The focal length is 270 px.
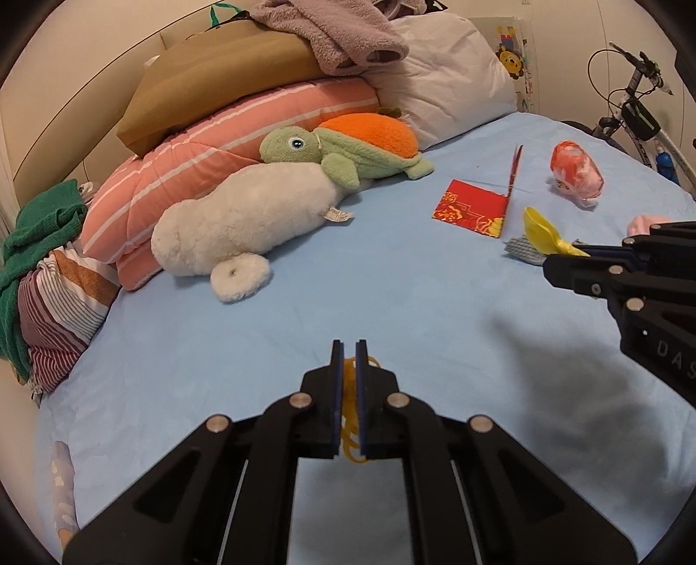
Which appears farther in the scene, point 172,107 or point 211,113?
point 211,113

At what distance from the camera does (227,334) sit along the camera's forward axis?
265 mm

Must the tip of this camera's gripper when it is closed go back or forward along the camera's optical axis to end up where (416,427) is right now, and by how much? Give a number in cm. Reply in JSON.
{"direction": "back", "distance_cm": 6.8}

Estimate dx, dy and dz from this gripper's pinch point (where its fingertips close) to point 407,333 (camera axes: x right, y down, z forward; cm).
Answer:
(4.7, 0.6, 8.3)

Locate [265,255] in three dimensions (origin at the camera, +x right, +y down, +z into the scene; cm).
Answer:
(-11.3, -3.7, 34.2)

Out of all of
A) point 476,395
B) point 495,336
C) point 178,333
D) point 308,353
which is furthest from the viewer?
point 178,333

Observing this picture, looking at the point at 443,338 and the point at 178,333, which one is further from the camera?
the point at 178,333

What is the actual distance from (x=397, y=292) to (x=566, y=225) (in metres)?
0.234

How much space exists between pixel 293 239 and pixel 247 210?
0.079 metres

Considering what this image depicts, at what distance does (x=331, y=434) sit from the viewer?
0.218 ft

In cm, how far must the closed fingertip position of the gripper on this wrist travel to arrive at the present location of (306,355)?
10.4

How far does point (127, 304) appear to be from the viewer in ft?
1.285

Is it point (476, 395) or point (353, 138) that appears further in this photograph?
point (353, 138)

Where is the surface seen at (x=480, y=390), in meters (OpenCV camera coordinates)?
(0.094, 0.077, 0.165)

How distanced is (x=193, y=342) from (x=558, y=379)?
1.197 feet

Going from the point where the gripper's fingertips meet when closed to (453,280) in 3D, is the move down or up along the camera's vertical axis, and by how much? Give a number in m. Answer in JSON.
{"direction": "up", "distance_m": 0.037}

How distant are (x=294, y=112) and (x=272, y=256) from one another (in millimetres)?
238

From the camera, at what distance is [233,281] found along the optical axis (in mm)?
290

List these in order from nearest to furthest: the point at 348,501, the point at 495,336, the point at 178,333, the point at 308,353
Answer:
the point at 348,501 → the point at 495,336 → the point at 308,353 → the point at 178,333

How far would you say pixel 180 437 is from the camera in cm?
18.7

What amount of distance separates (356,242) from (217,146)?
10.59 inches

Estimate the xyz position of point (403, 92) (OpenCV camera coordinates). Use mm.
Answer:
(94, -337, 379)

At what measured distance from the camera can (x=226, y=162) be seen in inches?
13.70

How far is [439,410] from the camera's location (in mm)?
164

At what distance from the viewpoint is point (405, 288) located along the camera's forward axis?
0.805 ft

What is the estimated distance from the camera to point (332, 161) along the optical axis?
339mm

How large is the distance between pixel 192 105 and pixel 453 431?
508mm
